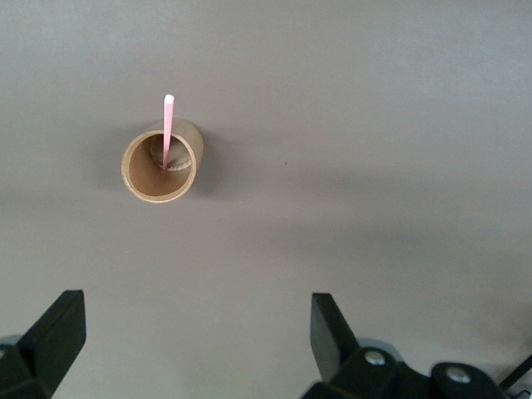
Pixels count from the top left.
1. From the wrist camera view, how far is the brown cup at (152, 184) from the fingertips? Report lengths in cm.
33.0 cm
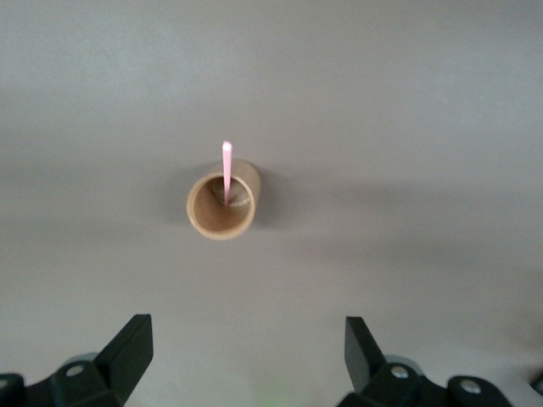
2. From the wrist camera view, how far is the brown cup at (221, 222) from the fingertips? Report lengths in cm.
29.7 cm
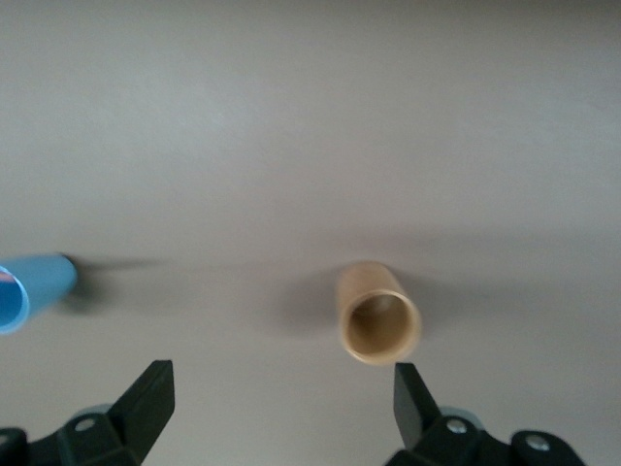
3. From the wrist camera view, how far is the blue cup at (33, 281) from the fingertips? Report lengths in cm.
40.8 cm
